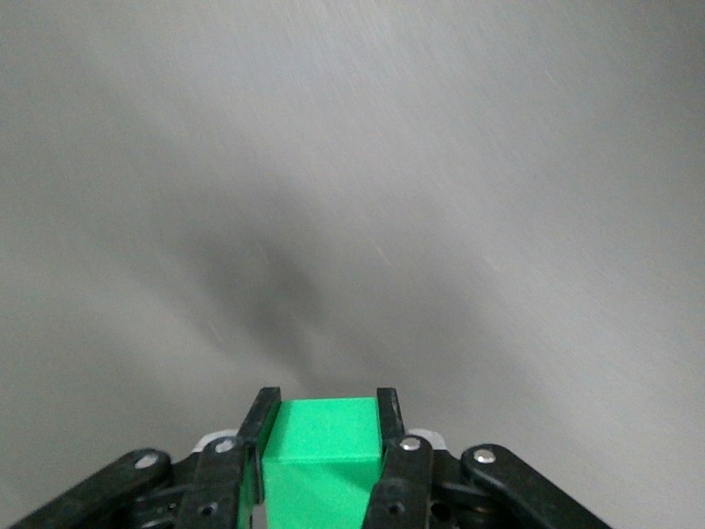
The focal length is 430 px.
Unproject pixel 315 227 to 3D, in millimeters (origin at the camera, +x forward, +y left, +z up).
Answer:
(187, 18, 18)

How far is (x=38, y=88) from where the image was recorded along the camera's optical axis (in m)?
0.17

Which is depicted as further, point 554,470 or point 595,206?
point 554,470

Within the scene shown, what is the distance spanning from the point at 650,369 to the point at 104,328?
0.854ft

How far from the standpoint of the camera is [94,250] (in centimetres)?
19.3

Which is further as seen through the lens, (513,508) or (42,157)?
(42,157)

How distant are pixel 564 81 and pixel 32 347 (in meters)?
0.27

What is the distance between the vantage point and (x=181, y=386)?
209mm

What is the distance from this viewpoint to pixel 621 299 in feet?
0.63

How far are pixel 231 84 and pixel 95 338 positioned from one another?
0.14m

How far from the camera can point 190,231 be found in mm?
189

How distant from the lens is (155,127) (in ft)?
0.58

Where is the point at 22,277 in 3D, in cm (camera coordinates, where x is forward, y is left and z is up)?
(19.7, 15.5, -0.4)

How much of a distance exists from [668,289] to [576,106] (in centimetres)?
9.2

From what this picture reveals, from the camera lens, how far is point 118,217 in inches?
7.42

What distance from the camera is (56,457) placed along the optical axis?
8.76 inches

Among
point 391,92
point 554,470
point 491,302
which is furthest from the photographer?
point 554,470

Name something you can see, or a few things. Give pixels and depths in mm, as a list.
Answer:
- green cube [323,452]: 122 mm
